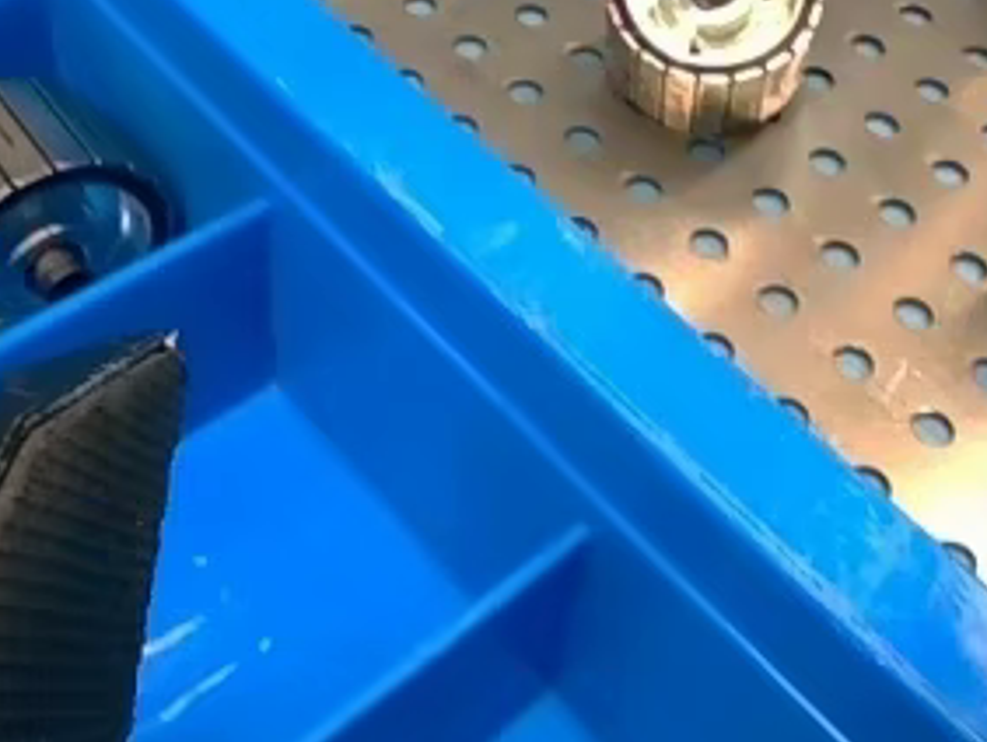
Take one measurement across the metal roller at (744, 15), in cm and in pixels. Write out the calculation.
Real size ≈ 3.8 cm
Endpoints: (607, 15), (820, 15)
Size in pixels = 820 - 607 = 213 px
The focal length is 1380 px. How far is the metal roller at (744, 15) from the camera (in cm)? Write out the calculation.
Depth = focal length * real size / size in pixels = 1380 * 3.8 / 213 = 24.6 cm
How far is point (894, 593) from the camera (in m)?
0.114
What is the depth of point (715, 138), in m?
0.252
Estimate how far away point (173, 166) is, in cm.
18.0
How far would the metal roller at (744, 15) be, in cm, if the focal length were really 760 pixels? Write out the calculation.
Depth = focal length * real size / size in pixels = 760 * 3.8 / 213 = 13.6 cm
